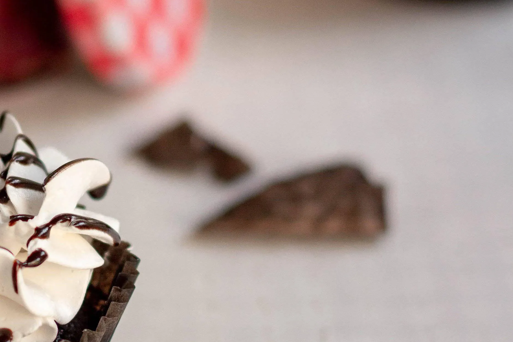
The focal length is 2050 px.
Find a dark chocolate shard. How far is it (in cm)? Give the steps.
Pixel: (307, 209)
Opposite edges: (199, 228), (383, 199)
Size in the image = √((383 - 199)² + (228 - 199)²) = 186 px
True size ≈ 3.7 cm
Distance from the camera = focal length · true size / size in the image = 2050 · 3.7 / 186 = 40.8 cm
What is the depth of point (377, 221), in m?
0.411
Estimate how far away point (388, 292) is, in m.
0.398
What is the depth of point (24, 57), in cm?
45.0
